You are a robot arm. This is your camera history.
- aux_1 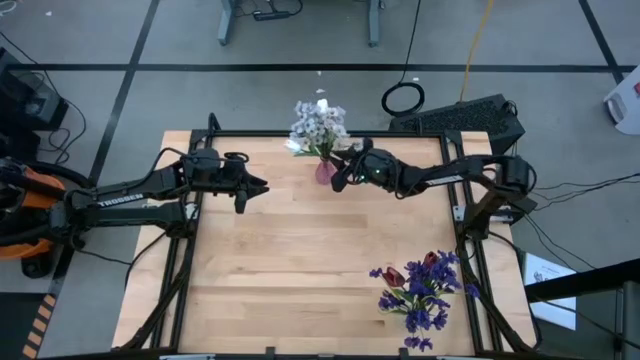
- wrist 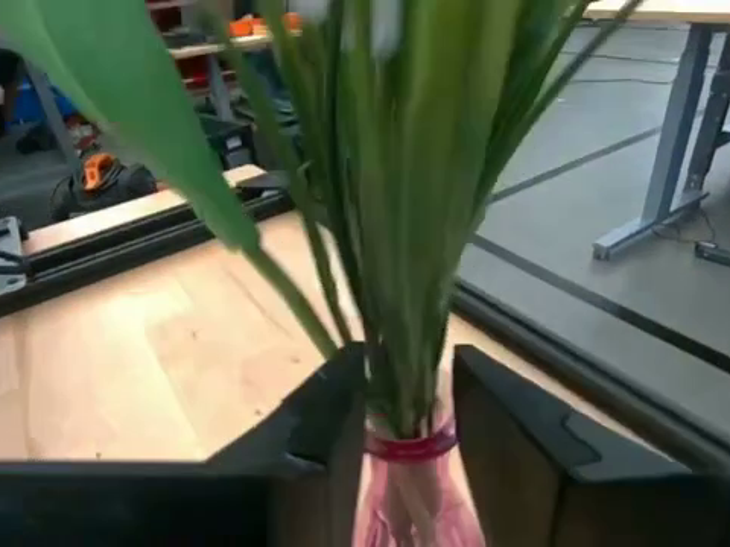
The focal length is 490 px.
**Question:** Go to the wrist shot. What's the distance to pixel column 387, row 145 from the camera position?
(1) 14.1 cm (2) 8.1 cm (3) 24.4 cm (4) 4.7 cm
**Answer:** (2)

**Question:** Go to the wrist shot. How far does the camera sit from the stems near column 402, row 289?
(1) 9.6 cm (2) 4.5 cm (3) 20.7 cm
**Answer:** (1)

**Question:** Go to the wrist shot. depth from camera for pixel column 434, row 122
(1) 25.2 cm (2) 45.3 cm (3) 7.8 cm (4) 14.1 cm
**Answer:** (3)

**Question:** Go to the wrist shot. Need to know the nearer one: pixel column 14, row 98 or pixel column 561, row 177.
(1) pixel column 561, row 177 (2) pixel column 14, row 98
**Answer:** (2)

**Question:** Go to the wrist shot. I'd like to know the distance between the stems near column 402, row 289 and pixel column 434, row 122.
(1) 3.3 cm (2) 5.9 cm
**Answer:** (1)

